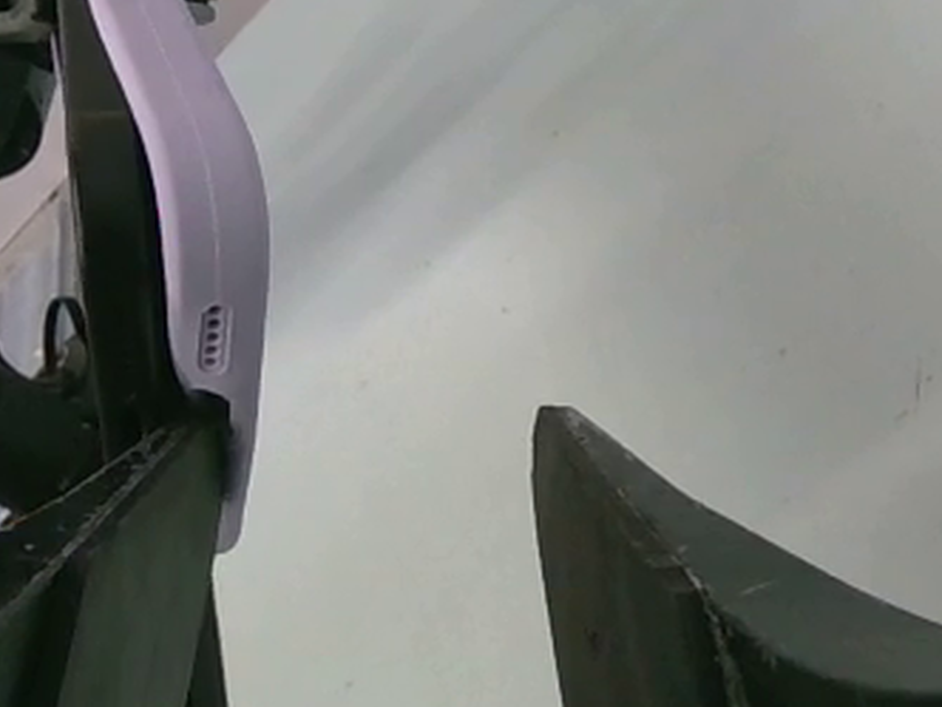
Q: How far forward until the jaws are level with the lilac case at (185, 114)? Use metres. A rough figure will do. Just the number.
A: 0.03
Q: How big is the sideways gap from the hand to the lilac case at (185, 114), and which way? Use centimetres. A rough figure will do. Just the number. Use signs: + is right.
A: -2
